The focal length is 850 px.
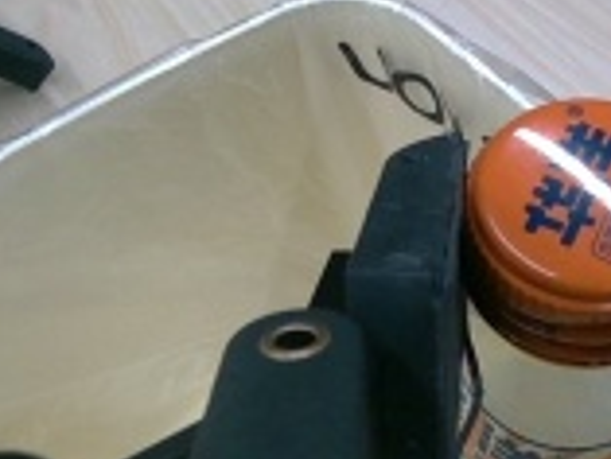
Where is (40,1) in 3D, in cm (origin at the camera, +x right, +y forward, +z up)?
(-12.1, 42.7, 10.8)

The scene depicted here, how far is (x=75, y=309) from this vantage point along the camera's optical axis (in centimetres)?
23.1

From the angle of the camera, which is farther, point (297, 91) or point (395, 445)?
point (297, 91)

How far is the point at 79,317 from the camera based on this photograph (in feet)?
0.77

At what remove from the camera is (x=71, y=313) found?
0.23 metres

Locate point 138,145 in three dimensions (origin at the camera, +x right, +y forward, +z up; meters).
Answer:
(-0.037, 0.208, 0.020)

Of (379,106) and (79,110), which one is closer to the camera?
(79,110)

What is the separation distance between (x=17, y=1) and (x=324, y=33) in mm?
265

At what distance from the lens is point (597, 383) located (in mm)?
91

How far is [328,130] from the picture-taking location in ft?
0.78

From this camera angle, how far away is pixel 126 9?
16.44 inches

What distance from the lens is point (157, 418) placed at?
283 millimetres

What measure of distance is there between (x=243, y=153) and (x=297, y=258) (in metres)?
0.06

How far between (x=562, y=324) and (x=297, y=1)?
0.451ft

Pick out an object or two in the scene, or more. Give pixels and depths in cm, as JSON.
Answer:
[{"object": "orange cap", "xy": [585, 204], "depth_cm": 8.5}]

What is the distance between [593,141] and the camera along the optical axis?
89 millimetres

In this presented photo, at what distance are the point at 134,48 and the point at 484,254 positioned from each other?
34.2 cm

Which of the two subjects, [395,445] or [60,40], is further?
[60,40]
